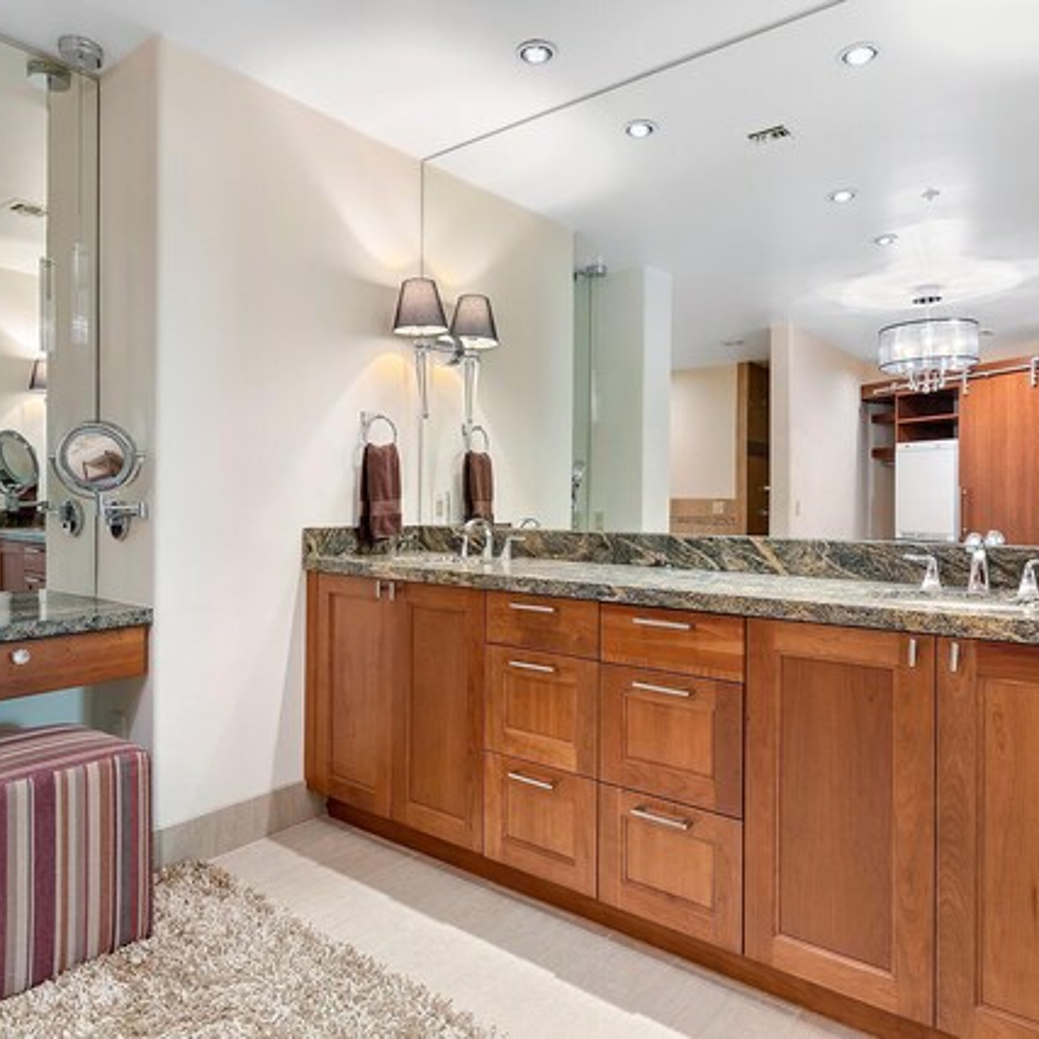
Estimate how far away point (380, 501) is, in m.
2.887
